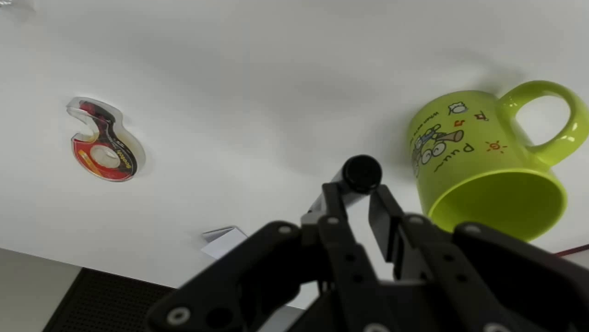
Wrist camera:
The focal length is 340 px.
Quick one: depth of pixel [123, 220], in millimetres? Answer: Approx. 448 millimetres
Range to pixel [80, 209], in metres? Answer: Approx. 0.441 metres
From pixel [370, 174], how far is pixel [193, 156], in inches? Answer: Approx. 9.4 inches
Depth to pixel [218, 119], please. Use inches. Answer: Approx. 12.5 inches
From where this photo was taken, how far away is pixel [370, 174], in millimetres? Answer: Approx. 163 millimetres
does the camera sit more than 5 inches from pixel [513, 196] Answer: Yes
